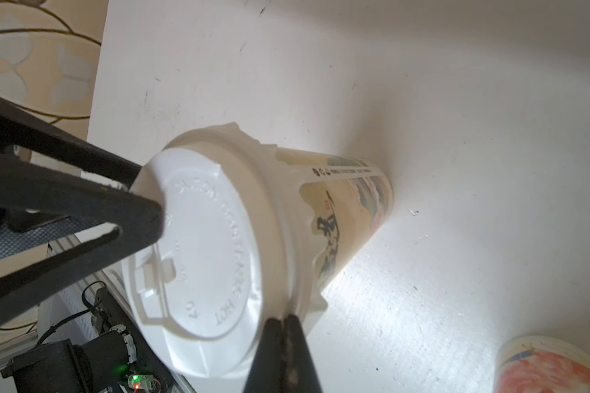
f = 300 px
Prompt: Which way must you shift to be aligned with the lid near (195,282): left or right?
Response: Left

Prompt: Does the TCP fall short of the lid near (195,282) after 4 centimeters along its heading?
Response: No

